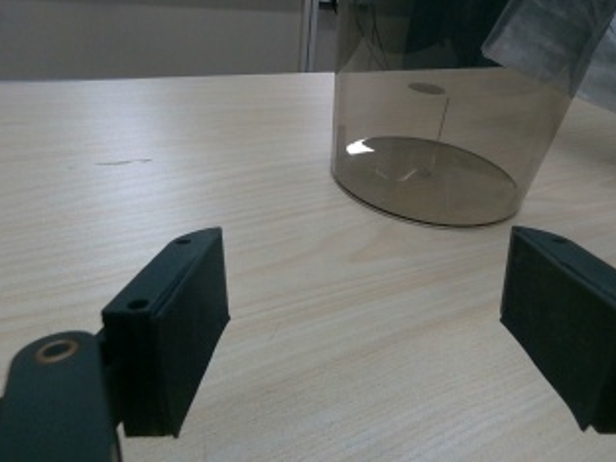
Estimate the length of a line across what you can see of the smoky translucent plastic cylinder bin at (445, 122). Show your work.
Actual span ≈ 13.5 cm
Opposite edges: (335, 108), (565, 108)
Apparent span = 565 - 335 = 230 px
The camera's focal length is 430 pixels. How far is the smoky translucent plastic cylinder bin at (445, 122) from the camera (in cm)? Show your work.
Distance from the camera = focal length · actual span / apparent span = 430 · 13.5 / 230 = 25.2 cm
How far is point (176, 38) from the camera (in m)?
1.49
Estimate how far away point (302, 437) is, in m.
0.15
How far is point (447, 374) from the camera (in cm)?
17.7
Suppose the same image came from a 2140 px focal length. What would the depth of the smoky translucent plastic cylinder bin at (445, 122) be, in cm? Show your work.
Distance from the camera = focal length · actual span / apparent span = 2140 · 13.5 / 230 = 125.6 cm
